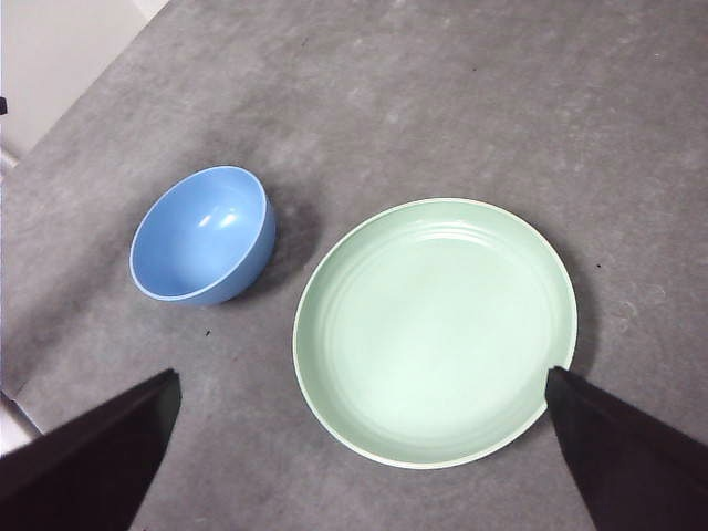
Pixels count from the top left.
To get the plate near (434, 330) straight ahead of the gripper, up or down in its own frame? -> down
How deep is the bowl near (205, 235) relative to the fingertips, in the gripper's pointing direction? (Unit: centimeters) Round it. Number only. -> 36
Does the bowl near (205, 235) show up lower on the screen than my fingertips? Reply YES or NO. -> NO
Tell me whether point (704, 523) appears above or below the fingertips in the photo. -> below
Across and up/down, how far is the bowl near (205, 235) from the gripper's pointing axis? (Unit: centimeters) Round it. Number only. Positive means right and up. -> [-16, -8]
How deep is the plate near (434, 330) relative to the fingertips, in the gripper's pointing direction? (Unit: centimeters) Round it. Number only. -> 22
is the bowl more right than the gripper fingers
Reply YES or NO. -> NO
